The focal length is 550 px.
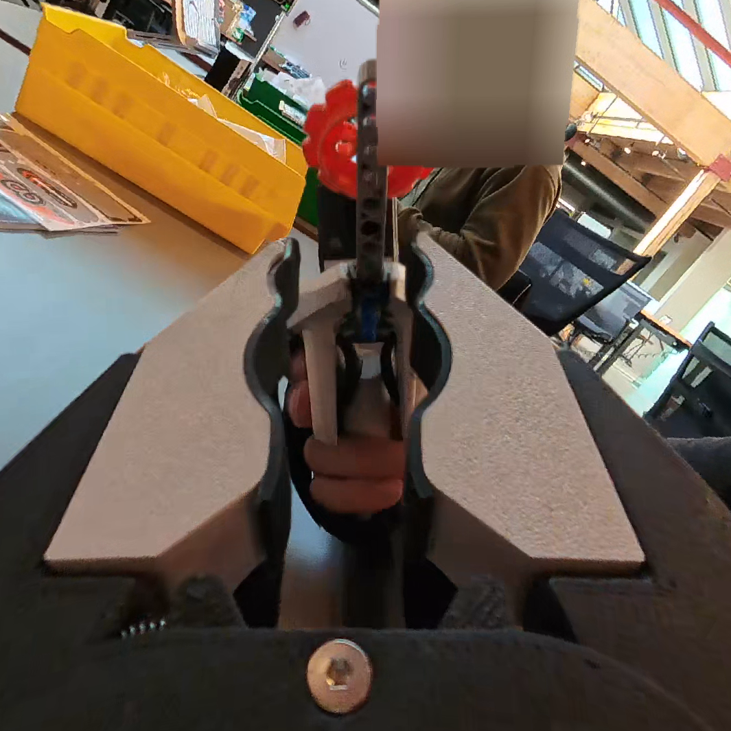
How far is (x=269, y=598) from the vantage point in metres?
0.25

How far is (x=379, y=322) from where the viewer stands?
0.596 feet

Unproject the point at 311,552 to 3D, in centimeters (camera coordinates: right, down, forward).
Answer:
(-2.8, 9.1, 29.2)

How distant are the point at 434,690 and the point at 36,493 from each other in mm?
54

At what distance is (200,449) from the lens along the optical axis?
0.08 meters

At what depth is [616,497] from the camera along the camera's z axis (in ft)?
0.24

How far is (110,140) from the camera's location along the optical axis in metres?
0.51

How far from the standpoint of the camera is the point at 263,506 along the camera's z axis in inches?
2.92

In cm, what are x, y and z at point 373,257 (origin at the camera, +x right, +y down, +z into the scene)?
(0.2, -3.2, 15.3)

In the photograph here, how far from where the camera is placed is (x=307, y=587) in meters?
0.27

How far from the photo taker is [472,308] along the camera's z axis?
10.5 cm

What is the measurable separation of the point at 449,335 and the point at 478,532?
38mm

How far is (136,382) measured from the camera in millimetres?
89

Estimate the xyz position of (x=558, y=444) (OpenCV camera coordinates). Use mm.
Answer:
(27, 10, 80)
